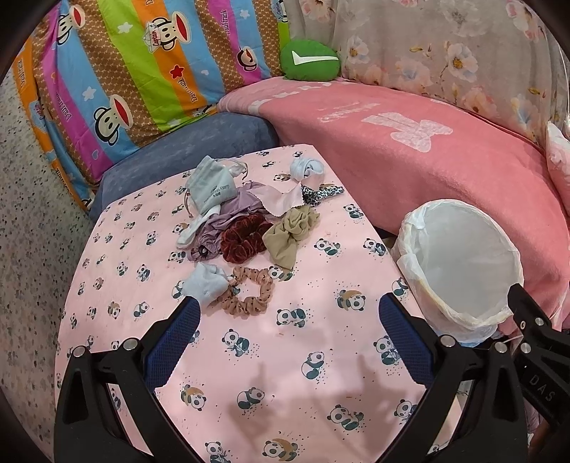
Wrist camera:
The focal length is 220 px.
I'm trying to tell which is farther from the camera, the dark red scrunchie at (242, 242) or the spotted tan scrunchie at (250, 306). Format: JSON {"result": "dark red scrunchie"}
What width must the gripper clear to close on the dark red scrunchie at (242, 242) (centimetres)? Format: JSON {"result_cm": 5.7}
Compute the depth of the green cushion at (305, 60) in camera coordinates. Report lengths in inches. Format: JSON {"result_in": 37.5}
